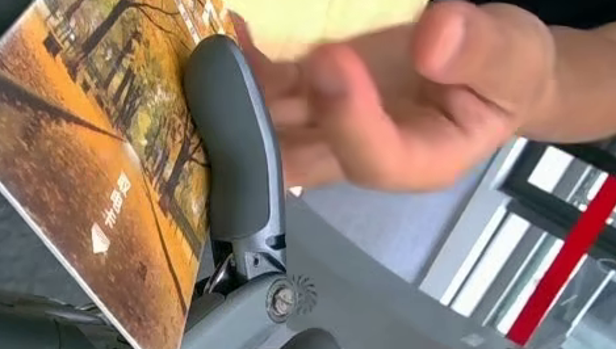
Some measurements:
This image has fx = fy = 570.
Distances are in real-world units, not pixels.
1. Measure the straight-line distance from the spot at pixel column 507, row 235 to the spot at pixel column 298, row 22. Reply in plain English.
I'd say 292 centimeters.
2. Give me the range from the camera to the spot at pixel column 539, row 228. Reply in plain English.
Roughly 308 centimeters from the viewpoint.
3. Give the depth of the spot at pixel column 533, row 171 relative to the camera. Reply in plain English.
299 centimeters or so.
